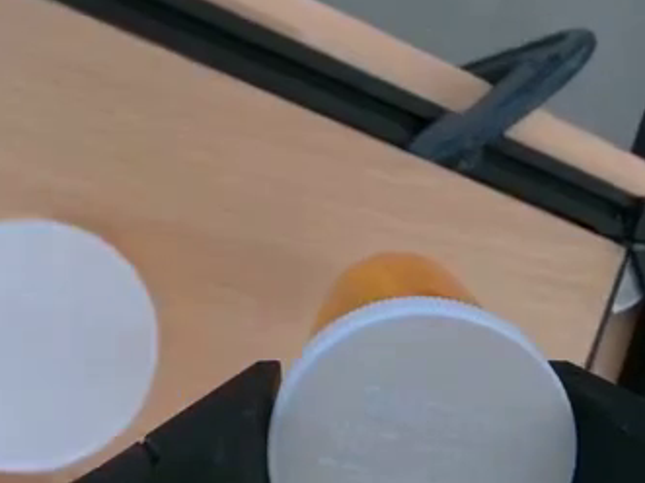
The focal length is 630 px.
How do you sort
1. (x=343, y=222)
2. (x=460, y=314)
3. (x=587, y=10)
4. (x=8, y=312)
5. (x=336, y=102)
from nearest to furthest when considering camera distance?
1. (x=460, y=314)
2. (x=8, y=312)
3. (x=343, y=222)
4. (x=336, y=102)
5. (x=587, y=10)

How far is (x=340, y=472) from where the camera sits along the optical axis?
0.087m

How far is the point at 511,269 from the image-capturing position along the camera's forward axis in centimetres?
21.8

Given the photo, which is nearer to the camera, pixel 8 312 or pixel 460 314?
pixel 460 314

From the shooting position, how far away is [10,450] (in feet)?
0.372

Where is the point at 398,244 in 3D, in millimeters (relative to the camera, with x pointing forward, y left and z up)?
(206, -25, -1)

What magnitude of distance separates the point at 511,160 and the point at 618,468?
18.1 centimetres

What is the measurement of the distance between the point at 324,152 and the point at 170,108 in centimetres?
4.7

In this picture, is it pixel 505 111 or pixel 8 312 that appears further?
pixel 505 111

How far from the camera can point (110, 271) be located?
0.383 ft

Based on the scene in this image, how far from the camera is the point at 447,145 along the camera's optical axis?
22.2 centimetres

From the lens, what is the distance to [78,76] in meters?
0.177

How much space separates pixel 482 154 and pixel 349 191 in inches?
2.67

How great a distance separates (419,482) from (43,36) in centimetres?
15.2

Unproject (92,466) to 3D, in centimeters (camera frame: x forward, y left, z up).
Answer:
(18.0, 6.6, -6.5)

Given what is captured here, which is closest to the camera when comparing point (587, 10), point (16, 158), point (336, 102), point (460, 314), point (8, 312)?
point (460, 314)

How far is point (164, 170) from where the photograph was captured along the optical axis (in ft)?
0.606

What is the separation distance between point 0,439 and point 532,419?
0.092 metres

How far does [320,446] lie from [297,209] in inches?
4.57

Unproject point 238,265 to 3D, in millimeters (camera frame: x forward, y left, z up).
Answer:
(192, 25, -8)

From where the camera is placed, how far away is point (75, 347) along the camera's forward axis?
11.6 centimetres

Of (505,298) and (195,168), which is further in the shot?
(505,298)

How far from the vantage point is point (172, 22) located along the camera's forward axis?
0.205m
